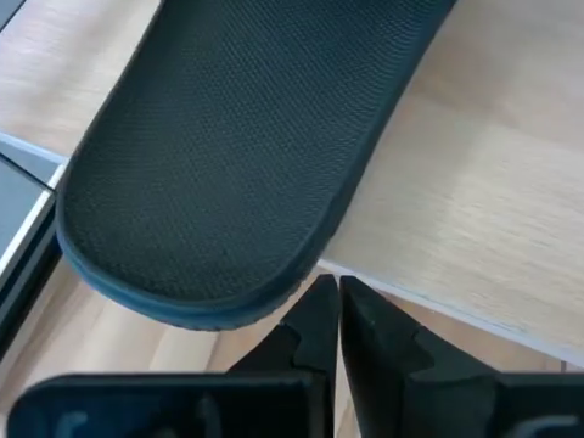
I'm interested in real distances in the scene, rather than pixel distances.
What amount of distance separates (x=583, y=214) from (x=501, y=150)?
37 mm

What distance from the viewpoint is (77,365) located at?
0.269 meters

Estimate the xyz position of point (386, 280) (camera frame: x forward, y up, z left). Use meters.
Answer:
(0.134, -0.021, -0.032)

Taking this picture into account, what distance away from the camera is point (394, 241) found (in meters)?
0.139

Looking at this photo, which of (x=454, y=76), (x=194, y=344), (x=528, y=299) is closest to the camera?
(x=528, y=299)

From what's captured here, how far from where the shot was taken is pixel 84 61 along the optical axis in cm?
16.8

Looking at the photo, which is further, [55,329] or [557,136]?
[55,329]

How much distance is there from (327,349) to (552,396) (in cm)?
3.5

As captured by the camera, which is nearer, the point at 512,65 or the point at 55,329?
the point at 512,65

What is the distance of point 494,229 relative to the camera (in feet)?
0.455

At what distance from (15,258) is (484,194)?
0.977ft

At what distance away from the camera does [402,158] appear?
0.488 feet

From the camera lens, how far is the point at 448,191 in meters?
0.144

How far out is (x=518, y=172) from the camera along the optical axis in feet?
0.478

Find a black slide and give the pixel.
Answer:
(237, 158)

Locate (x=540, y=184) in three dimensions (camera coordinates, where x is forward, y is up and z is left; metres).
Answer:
(0.144, 0.013, -0.093)

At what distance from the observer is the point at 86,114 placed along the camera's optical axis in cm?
16.0

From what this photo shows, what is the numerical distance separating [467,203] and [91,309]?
259 millimetres
